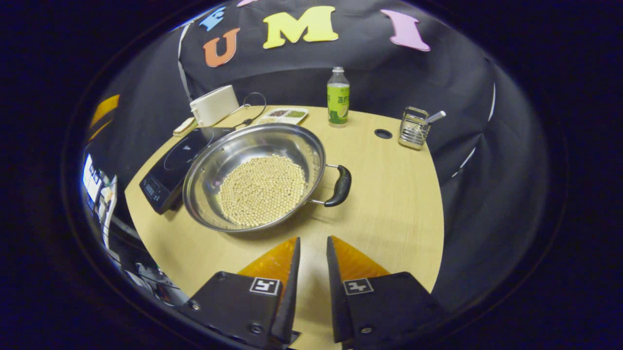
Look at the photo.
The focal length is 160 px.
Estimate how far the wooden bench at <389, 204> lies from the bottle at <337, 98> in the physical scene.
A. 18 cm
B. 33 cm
B.
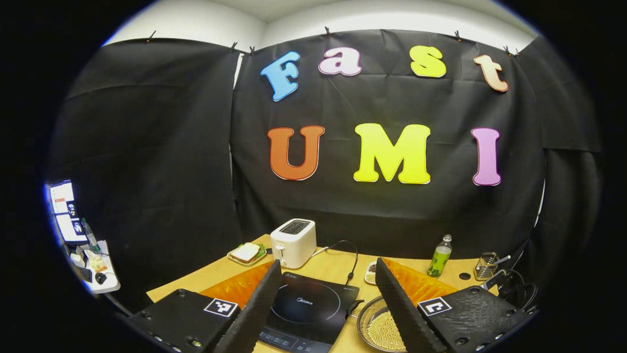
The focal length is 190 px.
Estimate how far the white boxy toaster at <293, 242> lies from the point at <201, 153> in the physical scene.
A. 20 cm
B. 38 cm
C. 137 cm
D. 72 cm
D.
